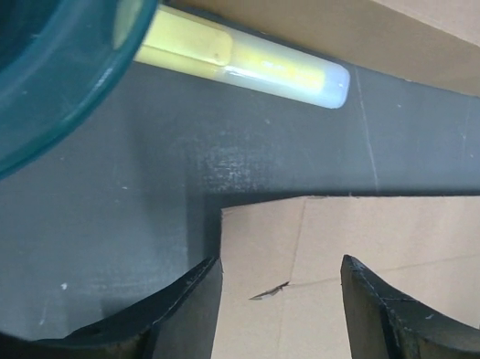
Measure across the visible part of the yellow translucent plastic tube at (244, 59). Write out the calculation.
Actual size ~ 2.3 cm
Opposite edges: (238, 86), (251, 35)
Size in the image = sqrt((251 - 238)**2 + (86 - 35)**2) = 53 px
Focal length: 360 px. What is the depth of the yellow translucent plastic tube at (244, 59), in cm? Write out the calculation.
Depth = focal length * actual size / size in the image = 360 * 2.3 / 53 = 15.6 cm
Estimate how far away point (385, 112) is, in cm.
23.2
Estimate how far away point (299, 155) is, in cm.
20.6
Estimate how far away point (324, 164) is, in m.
0.217
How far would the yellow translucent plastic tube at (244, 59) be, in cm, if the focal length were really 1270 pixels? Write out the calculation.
Depth = focal length * actual size / size in the image = 1270 * 2.3 / 53 = 55.1 cm
